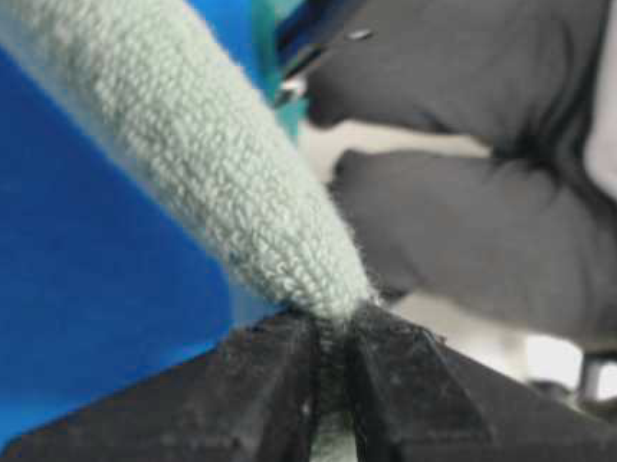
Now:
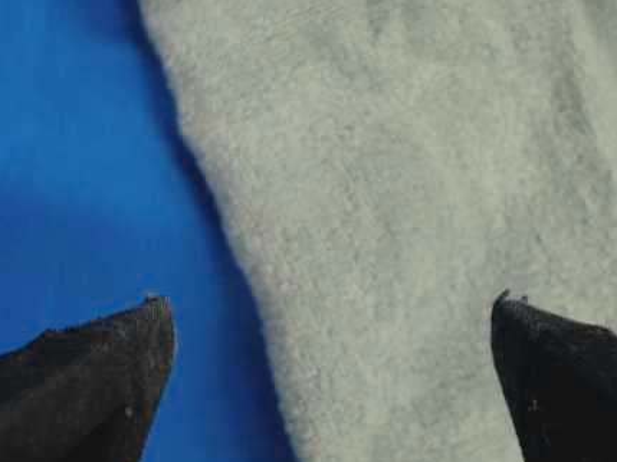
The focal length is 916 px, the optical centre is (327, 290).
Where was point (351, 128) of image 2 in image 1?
out of view
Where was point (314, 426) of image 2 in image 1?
out of view
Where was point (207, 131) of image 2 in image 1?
out of view
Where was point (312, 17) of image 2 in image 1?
out of view
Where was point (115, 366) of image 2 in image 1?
on the gripper
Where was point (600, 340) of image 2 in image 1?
on the gripper
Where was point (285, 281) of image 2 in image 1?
out of view
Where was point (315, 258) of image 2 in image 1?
out of view
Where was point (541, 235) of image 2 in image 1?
out of view
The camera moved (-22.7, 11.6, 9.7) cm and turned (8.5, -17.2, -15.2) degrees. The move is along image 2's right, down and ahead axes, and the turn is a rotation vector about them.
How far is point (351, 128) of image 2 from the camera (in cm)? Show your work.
Same point in image 1: out of view, so can't triangulate
Estimated depth ~ 25.9 cm
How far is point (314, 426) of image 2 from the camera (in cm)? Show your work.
Same point in image 1: out of view, so can't triangulate
Estimated depth ~ 24.3 cm
